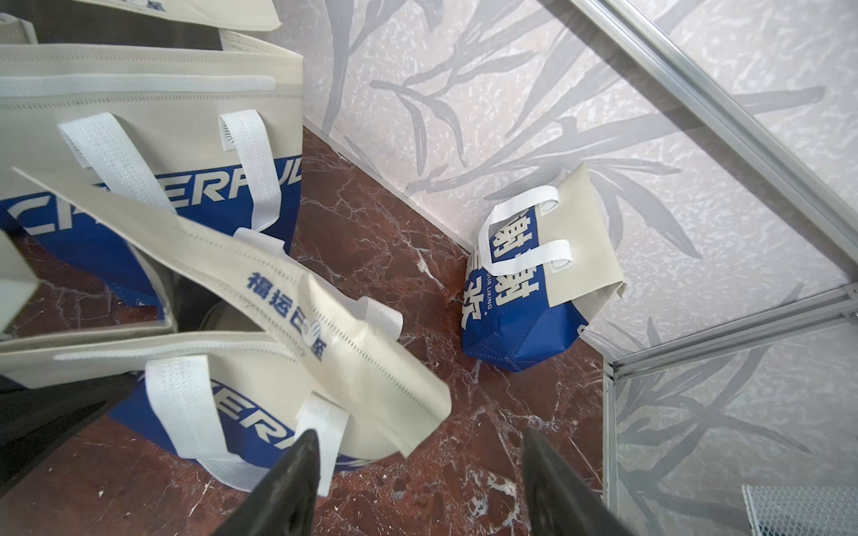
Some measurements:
Prompt: Is the TCP nearer the takeout bag @ (543, 274) or the white strap @ (96, 138)?
Response: white strap

